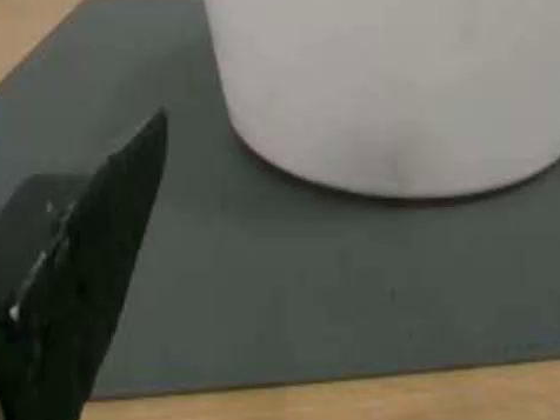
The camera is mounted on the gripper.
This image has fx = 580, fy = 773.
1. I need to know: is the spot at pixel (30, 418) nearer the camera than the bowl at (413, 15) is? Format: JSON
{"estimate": true}
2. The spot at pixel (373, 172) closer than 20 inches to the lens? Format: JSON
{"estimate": true}
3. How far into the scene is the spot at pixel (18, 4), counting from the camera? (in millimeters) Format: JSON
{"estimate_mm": 517}
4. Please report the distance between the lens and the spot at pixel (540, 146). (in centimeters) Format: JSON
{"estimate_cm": 24.0}
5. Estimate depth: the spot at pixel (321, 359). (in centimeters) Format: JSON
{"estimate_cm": 18.7}
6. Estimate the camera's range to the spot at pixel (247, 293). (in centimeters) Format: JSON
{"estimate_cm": 21.4}
